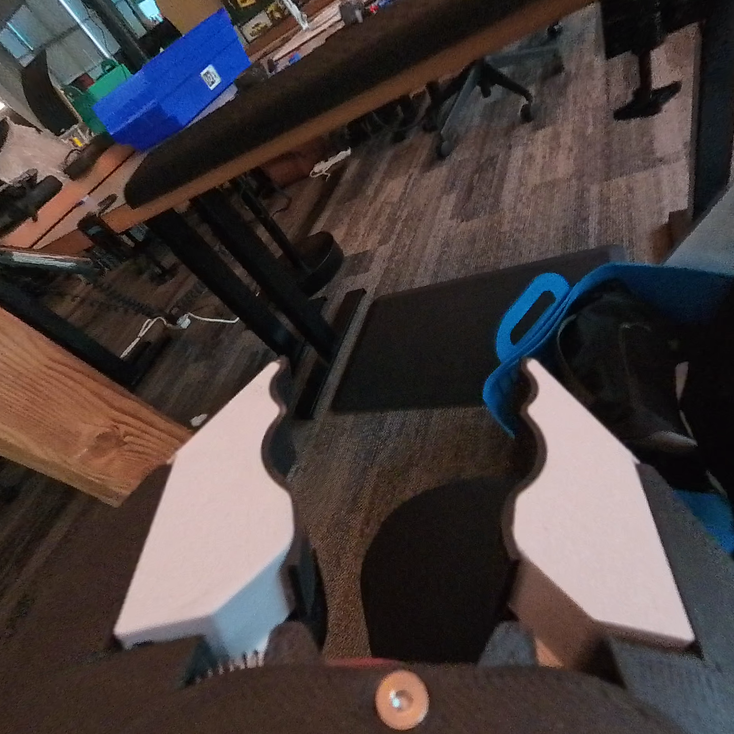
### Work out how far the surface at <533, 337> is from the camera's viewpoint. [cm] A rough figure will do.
72 centimeters

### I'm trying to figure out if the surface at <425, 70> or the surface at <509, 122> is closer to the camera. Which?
the surface at <425, 70>

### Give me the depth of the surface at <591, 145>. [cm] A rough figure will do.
148 centimeters

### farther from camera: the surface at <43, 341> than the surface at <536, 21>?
yes

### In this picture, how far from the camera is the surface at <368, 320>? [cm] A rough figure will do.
149 centimeters

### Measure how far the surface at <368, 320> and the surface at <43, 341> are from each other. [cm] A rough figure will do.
90 centimeters

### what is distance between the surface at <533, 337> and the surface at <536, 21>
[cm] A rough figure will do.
45 centimeters

